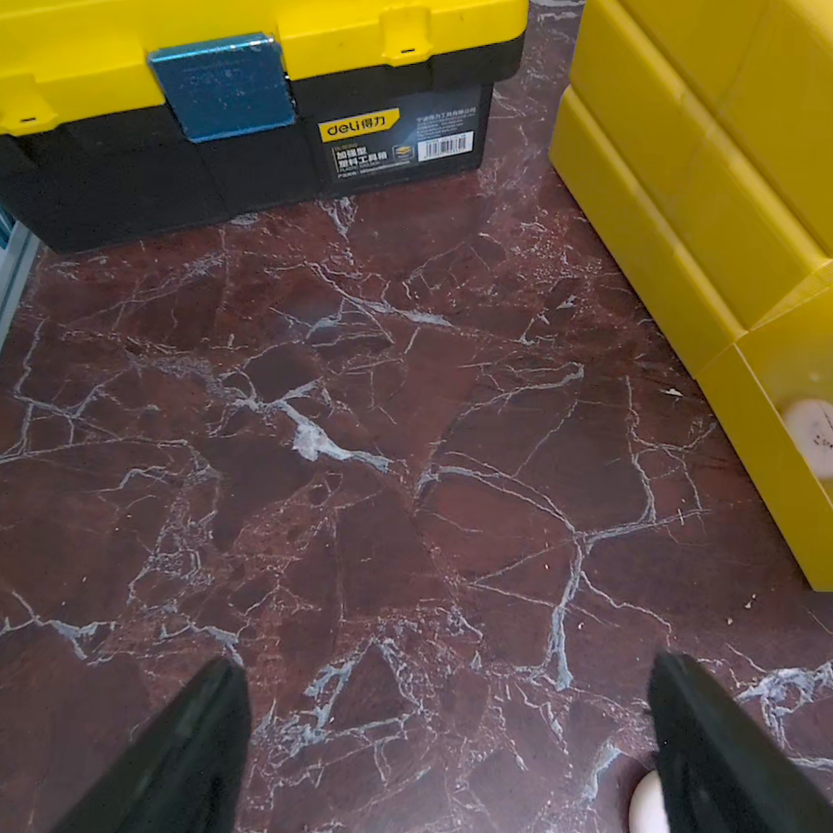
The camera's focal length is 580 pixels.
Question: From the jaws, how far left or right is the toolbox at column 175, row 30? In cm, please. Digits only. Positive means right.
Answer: -14.0

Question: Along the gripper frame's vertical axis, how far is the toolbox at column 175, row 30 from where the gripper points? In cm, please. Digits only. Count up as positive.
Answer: 9.0

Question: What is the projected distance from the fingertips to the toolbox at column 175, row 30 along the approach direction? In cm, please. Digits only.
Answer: 27.3

